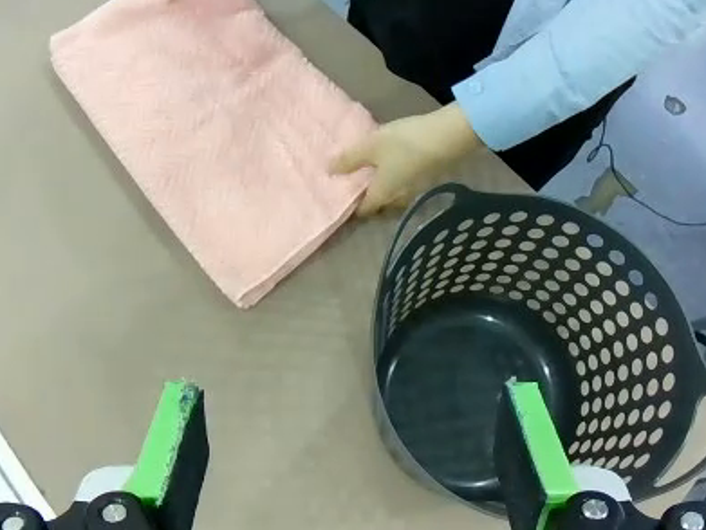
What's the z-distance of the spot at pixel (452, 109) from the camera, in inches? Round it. Approximately 23 in
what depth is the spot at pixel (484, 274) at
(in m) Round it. Approximately 0.58 m
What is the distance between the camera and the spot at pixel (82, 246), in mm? Approximately 638 mm
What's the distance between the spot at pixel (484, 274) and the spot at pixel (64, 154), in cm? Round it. Approximately 47 cm
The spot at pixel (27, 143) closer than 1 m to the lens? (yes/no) Yes
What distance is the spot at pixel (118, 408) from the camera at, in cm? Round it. Approximately 58 cm
